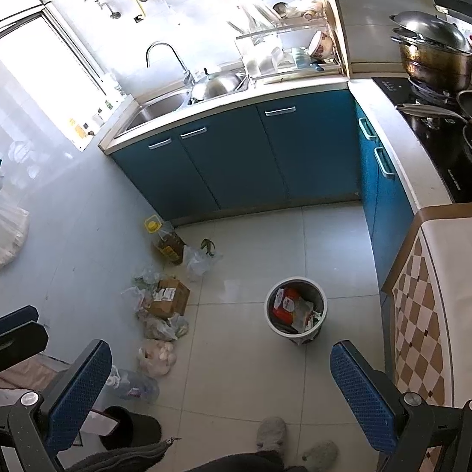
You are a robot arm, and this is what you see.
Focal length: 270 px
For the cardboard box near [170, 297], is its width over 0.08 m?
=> Yes
